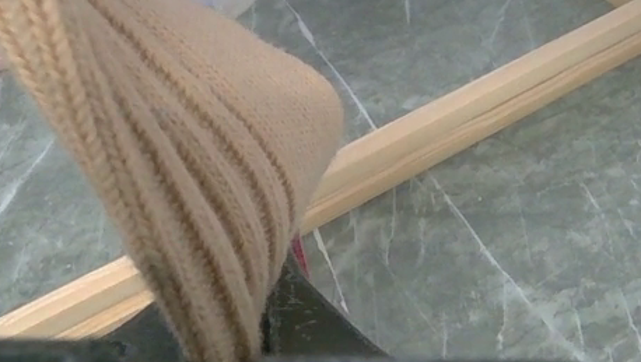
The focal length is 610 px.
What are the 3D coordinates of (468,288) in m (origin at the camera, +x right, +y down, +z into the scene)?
(0.069, 0.051, 0.291)

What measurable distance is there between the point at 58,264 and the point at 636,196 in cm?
29.8

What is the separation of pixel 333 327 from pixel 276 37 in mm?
327

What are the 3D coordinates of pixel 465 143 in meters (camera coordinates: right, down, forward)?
(0.076, -0.020, 0.326)

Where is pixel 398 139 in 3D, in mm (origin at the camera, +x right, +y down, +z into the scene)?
(36, -20, 286)

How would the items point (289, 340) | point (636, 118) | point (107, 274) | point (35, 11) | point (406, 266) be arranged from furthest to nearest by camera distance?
1. point (636, 118)
2. point (406, 266)
3. point (107, 274)
4. point (289, 340)
5. point (35, 11)

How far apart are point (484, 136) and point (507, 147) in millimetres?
14

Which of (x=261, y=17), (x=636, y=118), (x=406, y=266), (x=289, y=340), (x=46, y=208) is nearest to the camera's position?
(x=289, y=340)

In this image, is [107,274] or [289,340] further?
[107,274]

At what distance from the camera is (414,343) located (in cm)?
27.8

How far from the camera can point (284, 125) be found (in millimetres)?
93

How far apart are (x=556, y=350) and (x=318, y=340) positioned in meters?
0.226

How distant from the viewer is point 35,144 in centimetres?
34.7

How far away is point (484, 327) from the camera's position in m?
0.281

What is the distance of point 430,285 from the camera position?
29.3cm

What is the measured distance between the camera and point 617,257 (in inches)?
11.73

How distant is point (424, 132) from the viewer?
294 millimetres

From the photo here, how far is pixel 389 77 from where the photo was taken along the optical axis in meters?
0.368

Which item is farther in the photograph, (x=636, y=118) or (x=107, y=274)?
(x=636, y=118)

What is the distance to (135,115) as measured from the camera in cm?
6.1

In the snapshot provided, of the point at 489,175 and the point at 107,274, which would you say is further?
the point at 489,175

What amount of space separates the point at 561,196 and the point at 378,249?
100mm

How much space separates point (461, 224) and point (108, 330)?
179 millimetres
